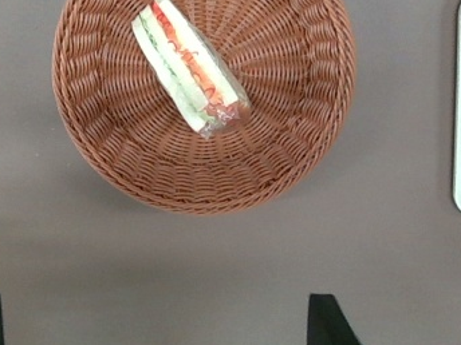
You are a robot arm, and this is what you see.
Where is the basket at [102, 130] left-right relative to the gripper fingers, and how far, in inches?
left 3.4 inches
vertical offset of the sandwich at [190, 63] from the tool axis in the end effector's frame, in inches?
up 2.6 inches
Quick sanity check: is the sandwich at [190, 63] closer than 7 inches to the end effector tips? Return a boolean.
false
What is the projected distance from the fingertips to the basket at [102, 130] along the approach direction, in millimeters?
384 millimeters
